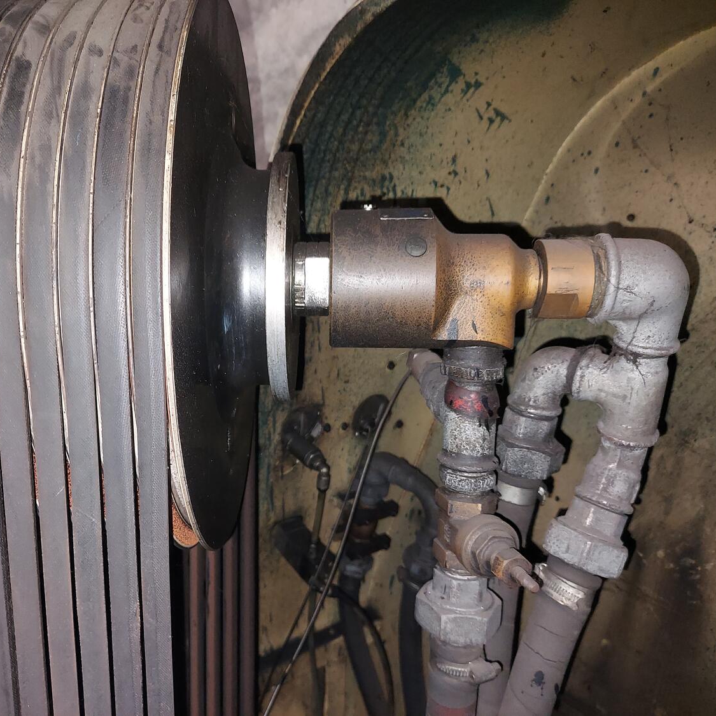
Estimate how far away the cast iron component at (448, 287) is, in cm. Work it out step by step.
Edge pixels: (331, 278), (540, 279)
True span ≈ 12.6 cm
Span in pixels = √((540 − 331)² + (279 − 278)²) = 209 px
Focal length ≈ 690 px
Distance from the camera = focal length × true span ÷ span in pixels = 690 × 12.6 ÷ 209 = 41.6 cm
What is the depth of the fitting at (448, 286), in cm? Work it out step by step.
Edge pixels: (331, 278), (541, 278)
True span ≈ 12.6 cm
Span in pixels = 541 − 331 = 210 px
Distance from the camera = focal length × true span ÷ span in pixels = 690 × 12.6 ÷ 210 = 41.4 cm
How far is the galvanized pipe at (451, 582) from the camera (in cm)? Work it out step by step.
Edge pixels: (442, 359), (451, 715)
True span ≈ 22.0 cm
Span in pixels = √((451 − 442)² + (715 − 359)²) = 356 px
Distance from the camera = focal length × true span ÷ span in pixels = 690 × 22.0 ÷ 356 = 42.6 cm
